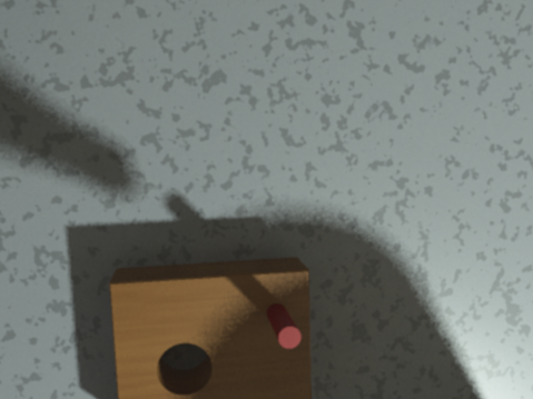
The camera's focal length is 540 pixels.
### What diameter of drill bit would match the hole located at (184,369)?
1.8 cm

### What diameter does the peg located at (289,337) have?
0.7 cm

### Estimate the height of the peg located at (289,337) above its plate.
2.2 cm

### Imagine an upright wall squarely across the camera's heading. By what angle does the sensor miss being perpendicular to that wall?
11°

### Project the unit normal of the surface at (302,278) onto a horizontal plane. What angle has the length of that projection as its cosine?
89°

